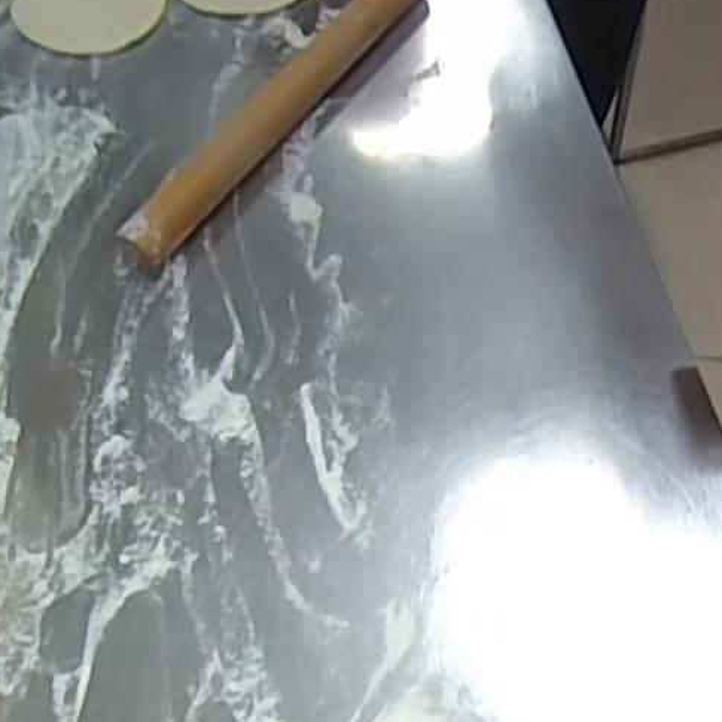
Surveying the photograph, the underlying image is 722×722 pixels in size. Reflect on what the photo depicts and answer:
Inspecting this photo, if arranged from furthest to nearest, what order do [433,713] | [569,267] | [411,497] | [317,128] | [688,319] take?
[688,319] → [317,128] → [569,267] → [411,497] → [433,713]

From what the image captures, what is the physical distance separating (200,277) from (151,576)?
0.672ft

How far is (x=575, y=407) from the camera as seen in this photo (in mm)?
548

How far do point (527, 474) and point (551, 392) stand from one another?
56 mm

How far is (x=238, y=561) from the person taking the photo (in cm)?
52.6

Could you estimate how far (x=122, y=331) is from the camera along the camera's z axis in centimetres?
61.9

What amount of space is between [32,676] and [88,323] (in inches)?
8.86

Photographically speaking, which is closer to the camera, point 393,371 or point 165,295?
point 393,371

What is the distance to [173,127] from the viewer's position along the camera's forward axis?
0.71m

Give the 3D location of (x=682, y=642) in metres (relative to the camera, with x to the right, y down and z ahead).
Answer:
(0.175, 0.153, 0.477)

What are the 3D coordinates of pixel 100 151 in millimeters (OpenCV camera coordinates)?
(-185, -149, 704)

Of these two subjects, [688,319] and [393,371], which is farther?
[688,319]

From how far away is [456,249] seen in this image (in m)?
0.61

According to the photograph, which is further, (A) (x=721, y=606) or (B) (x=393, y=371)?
(B) (x=393, y=371)

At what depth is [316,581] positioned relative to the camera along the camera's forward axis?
514 mm

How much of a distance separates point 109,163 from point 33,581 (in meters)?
0.31

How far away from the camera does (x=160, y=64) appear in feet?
2.44

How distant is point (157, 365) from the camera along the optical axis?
60.2 cm

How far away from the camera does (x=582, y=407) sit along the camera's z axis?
54.7 cm

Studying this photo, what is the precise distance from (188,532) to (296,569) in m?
0.07

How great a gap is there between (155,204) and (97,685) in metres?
0.30

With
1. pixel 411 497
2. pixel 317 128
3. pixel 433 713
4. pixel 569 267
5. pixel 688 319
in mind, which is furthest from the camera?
pixel 688 319

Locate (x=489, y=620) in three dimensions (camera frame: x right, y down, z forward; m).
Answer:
(0.070, 0.143, 0.495)
